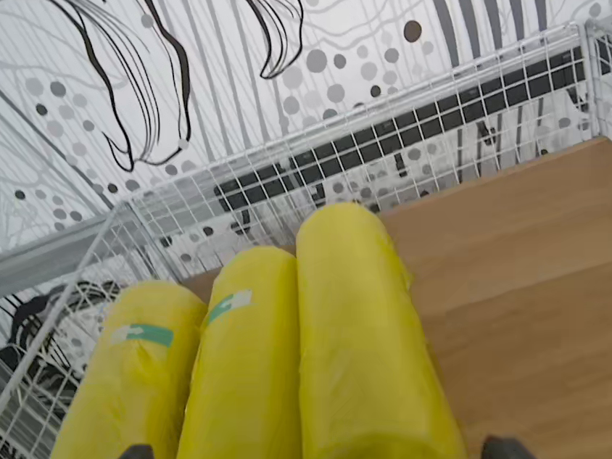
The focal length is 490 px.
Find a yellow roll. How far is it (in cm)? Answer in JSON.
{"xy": [381, 436], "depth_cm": 14.5}
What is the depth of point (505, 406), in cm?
19.1
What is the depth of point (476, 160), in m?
0.447
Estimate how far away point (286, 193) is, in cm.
46.1
